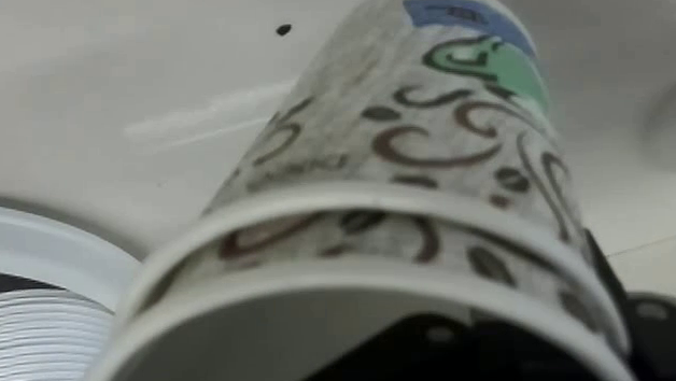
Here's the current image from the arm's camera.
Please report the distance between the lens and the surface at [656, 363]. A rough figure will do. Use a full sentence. In this image, the depth of the surface at [656, 363] is roughly 11 centimeters.
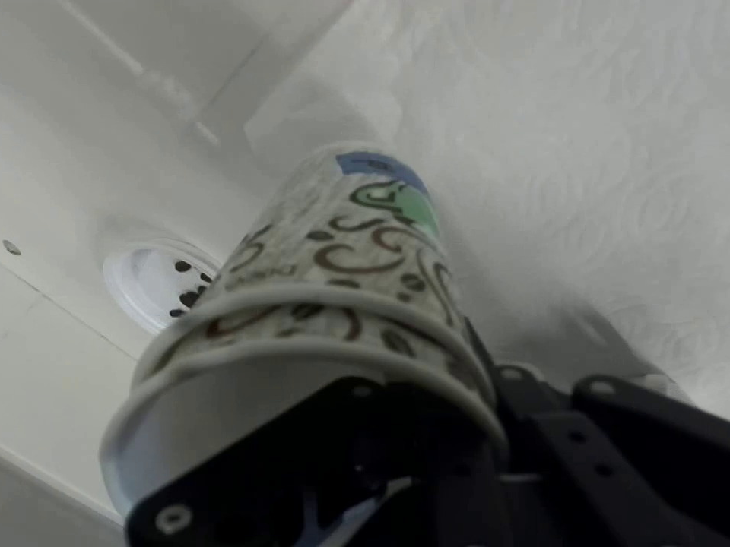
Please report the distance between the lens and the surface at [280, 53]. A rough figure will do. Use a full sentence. In this image, the depth of the surface at [280, 53] is roughly 22 centimeters.
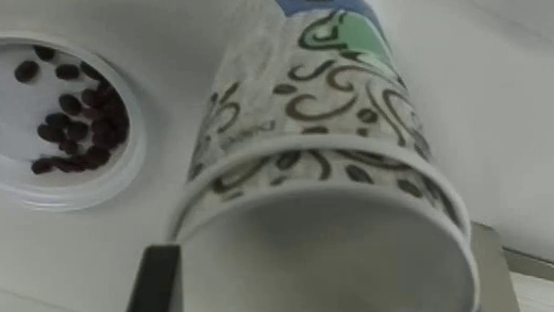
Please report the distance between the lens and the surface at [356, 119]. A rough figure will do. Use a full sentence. In this image, the depth of the surface at [356, 119] is roughly 20 centimeters.
